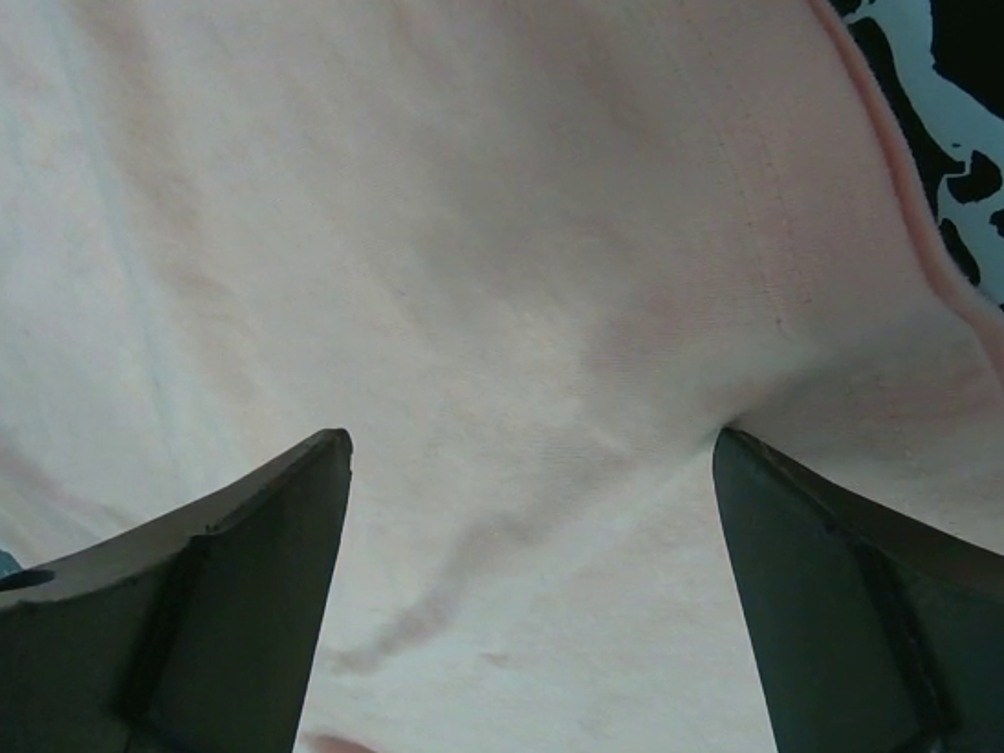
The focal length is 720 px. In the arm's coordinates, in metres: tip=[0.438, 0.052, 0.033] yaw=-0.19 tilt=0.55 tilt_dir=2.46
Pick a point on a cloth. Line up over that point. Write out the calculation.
Cloth: pixel (534, 195)
Going straight down, the gripper lands at: (574, 387)
Offset right in the image ≈ -0.009 m
Offset up in the image ≈ 0.046 m
Image right, in the arm's axes = (cos(yaw), sin(yaw)) = (cos(-0.19), sin(-0.19)) = (0.982, -0.189)
Image up, in the arm's axes = (-sin(yaw), cos(yaw)) = (0.189, 0.982)
Move = offset right × image right + offset up × image up = -0.009 × (0.982, -0.189) + 0.046 × (0.189, 0.982) = (0.000, 0.047) m
New position = tip + move = (0.438, 0.052) + (0.000, 0.047) = (0.438, 0.099) m
Distance to move = √(0.000² + 0.047²) = 0.047 m
Lined up before the move (within 0.02 m)? 0.047 ≥ 0.02, so no
